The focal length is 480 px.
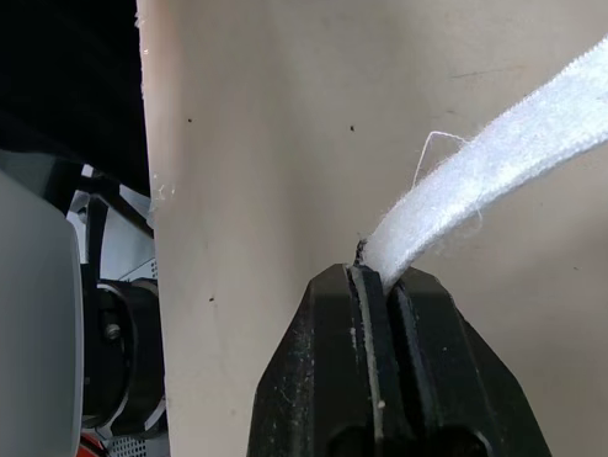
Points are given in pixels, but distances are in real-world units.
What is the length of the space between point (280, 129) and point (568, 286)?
3.82 inches

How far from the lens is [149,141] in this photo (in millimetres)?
204

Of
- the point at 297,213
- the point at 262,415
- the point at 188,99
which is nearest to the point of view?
the point at 262,415

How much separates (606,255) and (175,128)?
15.7cm

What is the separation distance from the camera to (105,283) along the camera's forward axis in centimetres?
27.3

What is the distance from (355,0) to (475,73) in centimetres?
5.1

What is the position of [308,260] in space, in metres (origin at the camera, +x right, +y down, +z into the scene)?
(0.001, 0.009, 0.137)

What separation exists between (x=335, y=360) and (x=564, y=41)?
91 millimetres

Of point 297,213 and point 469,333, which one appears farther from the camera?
point 297,213

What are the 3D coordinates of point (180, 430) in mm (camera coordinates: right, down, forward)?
(-40, 65, 155)

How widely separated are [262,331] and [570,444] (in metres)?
0.084

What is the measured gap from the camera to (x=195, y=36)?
19.8cm

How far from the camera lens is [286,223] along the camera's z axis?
145 mm

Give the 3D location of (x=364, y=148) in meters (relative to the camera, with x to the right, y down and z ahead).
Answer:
(0.017, -0.022, 0.133)

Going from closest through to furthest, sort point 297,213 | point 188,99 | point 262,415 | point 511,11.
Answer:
point 262,415, point 511,11, point 297,213, point 188,99

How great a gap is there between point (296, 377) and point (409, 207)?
0.039 metres

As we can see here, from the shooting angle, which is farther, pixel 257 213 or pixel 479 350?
pixel 257 213

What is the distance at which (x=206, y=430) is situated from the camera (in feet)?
0.486

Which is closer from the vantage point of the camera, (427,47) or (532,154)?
(532,154)

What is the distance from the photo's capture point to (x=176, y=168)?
18.7cm

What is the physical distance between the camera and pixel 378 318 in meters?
0.068

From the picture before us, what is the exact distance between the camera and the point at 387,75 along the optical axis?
0.134 meters

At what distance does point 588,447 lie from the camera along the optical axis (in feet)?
0.278
